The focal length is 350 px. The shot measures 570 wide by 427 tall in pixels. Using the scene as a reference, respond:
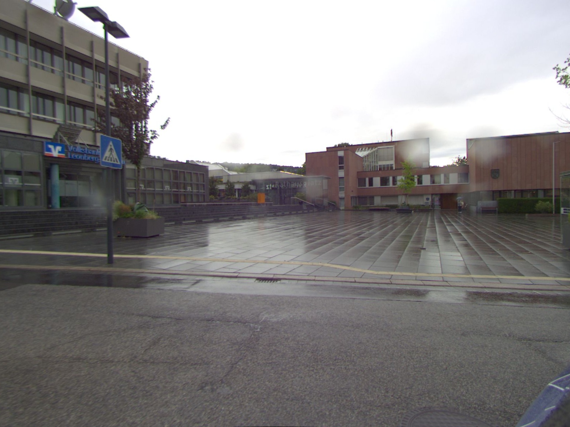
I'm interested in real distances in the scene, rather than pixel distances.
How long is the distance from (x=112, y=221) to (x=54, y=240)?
2022mm

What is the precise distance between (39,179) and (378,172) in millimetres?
51928

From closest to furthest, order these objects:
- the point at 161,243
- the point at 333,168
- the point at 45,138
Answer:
the point at 161,243
the point at 45,138
the point at 333,168

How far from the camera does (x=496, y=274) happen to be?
319 inches

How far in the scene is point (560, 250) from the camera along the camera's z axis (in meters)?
11.7

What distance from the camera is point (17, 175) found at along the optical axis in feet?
62.8

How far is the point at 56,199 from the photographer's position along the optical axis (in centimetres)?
2159

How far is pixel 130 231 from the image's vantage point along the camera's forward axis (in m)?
13.7

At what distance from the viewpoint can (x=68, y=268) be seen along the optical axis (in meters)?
8.20

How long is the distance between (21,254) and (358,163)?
191 ft

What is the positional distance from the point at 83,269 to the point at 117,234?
5865 millimetres

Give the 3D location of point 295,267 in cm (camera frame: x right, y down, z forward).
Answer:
(25, 128, 874)

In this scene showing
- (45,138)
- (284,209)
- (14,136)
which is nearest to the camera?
(14,136)

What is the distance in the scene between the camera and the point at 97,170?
2460 centimetres

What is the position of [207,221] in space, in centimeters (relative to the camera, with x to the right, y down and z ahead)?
(-512, 51, 2327)

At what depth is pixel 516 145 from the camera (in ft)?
152

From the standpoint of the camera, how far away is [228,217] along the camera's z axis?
25988 millimetres

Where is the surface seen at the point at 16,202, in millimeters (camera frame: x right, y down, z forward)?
(-15039, -589, 19436)

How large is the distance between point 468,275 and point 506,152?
46847 mm

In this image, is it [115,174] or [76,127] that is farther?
[115,174]

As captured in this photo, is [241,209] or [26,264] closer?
[26,264]

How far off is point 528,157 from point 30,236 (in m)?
52.8

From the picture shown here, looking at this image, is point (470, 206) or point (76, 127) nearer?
point (76, 127)
